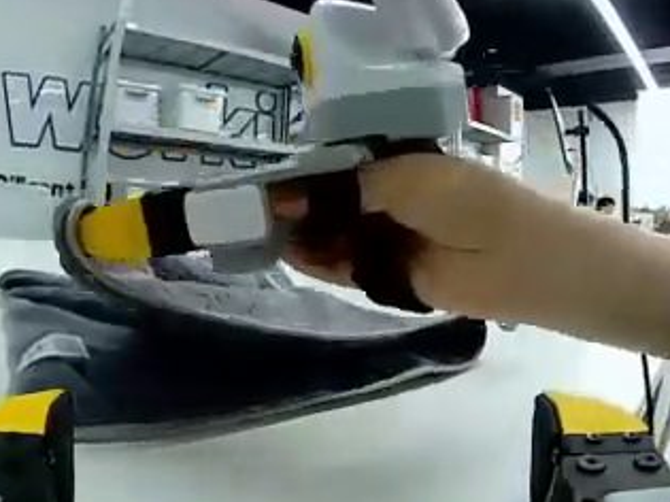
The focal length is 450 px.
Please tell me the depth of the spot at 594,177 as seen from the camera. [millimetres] Estimated at 5458 mm.
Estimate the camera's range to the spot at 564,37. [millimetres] 4311 mm from the camera.
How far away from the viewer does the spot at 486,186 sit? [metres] Its depth is about 0.18 m.
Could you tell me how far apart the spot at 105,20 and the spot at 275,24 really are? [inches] They're about 62 in apart.
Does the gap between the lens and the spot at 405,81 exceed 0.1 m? Yes.
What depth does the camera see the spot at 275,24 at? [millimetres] 3622 mm from the camera.
